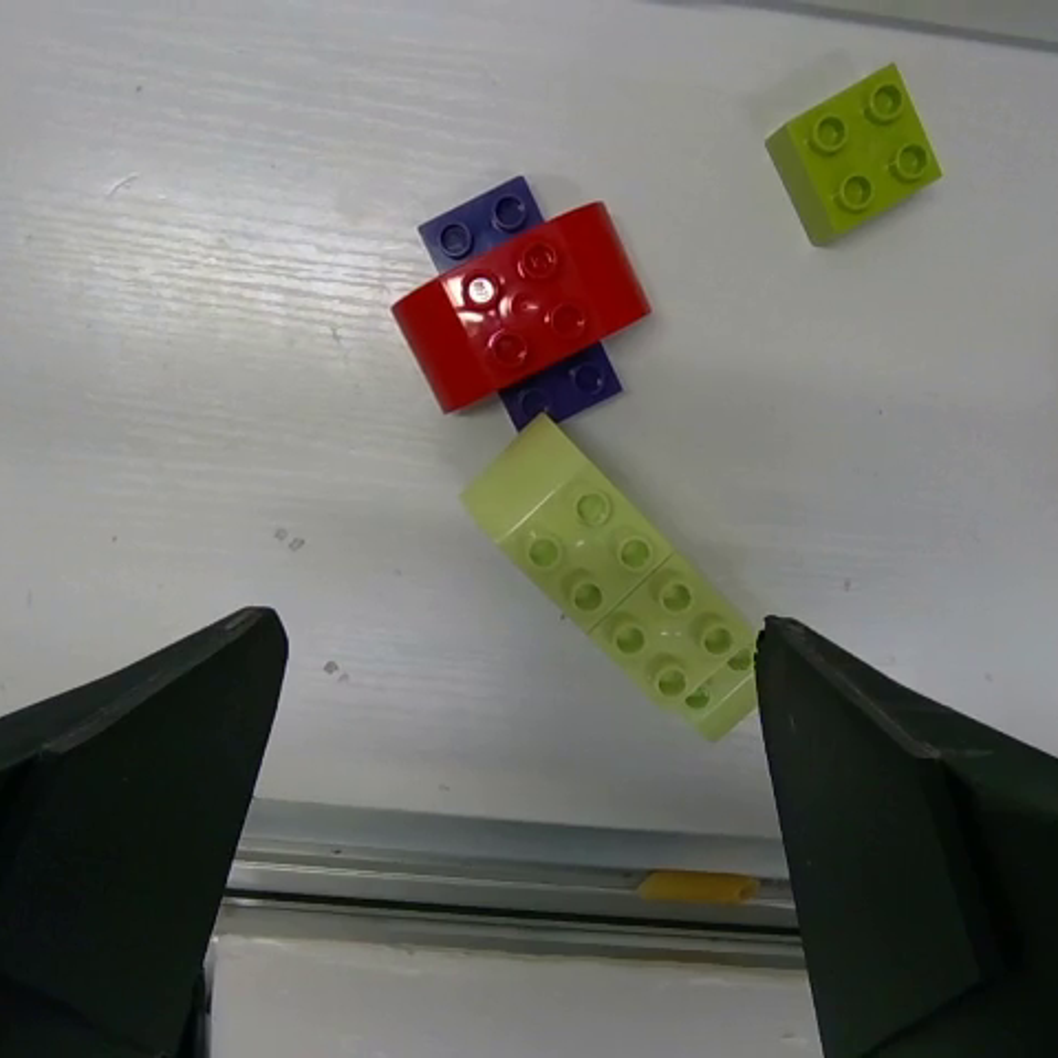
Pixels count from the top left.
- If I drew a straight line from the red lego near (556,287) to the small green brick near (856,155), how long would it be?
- The segment joining the red lego near (556,287) and the small green brick near (856,155) has a length of 85 millimetres.
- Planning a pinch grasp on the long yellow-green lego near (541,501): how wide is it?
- Measured across, the long yellow-green lego near (541,501) comes to 31 millimetres.
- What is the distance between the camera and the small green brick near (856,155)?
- Measured from the camera, the small green brick near (856,155) is 220 millimetres away.
